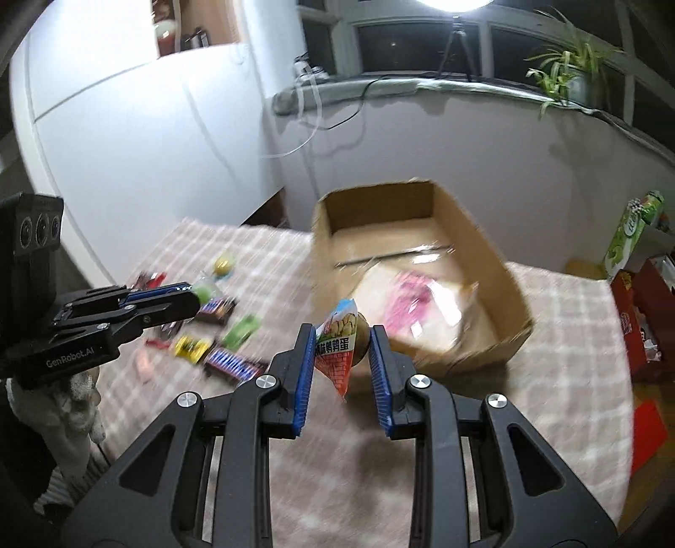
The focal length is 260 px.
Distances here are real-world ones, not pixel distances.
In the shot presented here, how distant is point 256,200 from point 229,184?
12.6 cm

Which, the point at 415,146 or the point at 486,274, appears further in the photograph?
the point at 415,146

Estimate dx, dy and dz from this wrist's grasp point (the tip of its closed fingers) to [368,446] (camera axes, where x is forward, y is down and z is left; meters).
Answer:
(0.037, 0.104, -0.022)

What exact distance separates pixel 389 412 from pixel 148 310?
15.5 cm

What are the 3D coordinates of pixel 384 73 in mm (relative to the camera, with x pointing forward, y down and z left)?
(1073, -1004, -234)

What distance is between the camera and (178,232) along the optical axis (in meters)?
0.464

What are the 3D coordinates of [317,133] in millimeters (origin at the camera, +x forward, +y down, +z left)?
(669, -376, 62)

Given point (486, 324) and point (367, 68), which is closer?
point (486, 324)

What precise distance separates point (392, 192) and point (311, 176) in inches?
19.41

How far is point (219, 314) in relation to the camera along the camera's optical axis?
0.269 metres

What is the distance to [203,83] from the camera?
44.8 centimetres

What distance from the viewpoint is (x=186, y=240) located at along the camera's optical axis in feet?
1.433

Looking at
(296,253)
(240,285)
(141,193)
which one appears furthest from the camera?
(141,193)

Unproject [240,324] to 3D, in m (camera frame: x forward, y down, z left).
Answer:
(0.272, 0.065, 0.111)

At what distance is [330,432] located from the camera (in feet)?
0.588

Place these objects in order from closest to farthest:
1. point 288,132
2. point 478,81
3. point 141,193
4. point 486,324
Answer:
1. point 486,324
2. point 141,193
3. point 478,81
4. point 288,132

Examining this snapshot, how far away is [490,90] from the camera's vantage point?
406 millimetres

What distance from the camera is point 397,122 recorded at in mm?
564

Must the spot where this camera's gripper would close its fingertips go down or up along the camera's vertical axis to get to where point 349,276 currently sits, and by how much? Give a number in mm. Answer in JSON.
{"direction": "up", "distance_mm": 25}

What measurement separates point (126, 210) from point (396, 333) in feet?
1.727

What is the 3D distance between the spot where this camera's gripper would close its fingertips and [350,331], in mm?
26

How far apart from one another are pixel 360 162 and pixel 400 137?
0.138m

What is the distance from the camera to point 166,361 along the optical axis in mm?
242

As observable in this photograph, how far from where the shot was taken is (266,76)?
24.16 inches

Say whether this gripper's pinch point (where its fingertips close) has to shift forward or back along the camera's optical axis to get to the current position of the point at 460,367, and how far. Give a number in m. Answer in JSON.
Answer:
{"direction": "forward", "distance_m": 0.039}

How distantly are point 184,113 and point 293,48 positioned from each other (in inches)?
20.21
